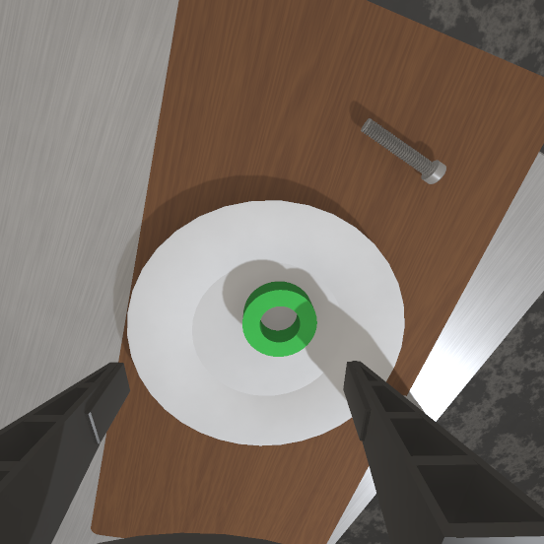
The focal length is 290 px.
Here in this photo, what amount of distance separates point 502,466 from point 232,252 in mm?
2242

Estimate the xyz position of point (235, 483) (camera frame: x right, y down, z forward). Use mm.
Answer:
(-40, 229, 308)

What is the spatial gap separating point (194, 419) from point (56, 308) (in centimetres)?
15.2

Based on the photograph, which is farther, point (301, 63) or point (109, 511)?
point (109, 511)

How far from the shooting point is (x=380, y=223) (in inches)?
8.91

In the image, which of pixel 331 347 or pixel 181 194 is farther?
pixel 331 347

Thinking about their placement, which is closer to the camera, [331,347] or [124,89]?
[124,89]

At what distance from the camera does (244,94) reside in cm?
19.4

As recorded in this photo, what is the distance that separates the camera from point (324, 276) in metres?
0.23

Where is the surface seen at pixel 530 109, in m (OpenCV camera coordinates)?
(0.187, -0.117, 0.205)

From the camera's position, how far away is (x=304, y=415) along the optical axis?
0.27m

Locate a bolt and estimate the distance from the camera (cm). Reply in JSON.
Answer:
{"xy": [405, 152], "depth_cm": 19.9}

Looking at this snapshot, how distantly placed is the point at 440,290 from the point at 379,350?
0.07 meters

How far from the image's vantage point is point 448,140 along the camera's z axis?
20.9cm

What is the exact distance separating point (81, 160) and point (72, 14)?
0.278 feet

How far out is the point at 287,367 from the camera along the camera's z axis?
26.0 cm

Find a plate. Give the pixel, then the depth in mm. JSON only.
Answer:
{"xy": [210, 303], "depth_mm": 237}

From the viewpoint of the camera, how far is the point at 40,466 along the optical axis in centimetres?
6.2

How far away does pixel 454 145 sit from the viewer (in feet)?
0.69
